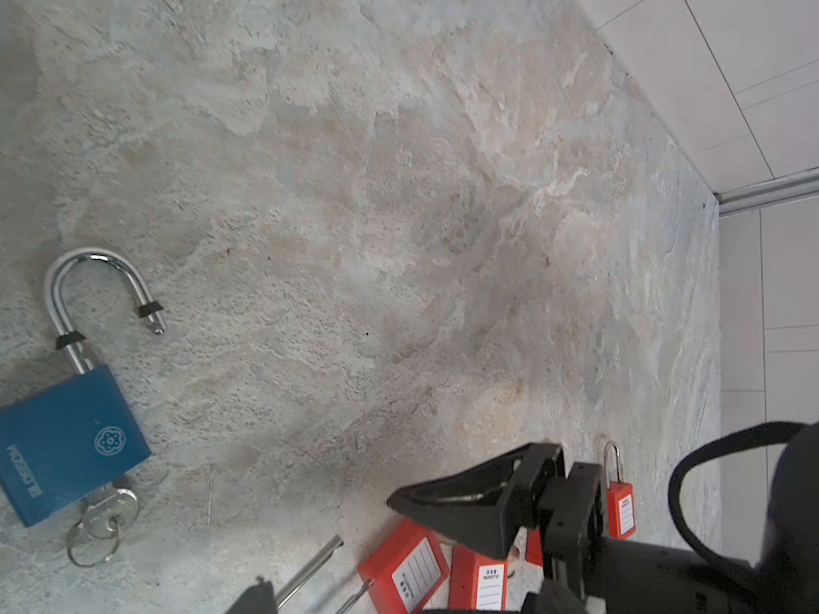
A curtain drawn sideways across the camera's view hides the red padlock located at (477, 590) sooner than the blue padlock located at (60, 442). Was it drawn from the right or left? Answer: right
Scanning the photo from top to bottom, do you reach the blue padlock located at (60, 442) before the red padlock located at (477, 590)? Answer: yes
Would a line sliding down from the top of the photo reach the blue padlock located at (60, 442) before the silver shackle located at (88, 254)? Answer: no
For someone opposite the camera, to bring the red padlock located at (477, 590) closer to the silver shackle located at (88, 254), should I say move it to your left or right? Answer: right
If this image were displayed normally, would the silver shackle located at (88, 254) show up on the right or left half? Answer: left
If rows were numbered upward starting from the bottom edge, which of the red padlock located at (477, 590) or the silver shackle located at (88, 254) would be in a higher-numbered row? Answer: the silver shackle
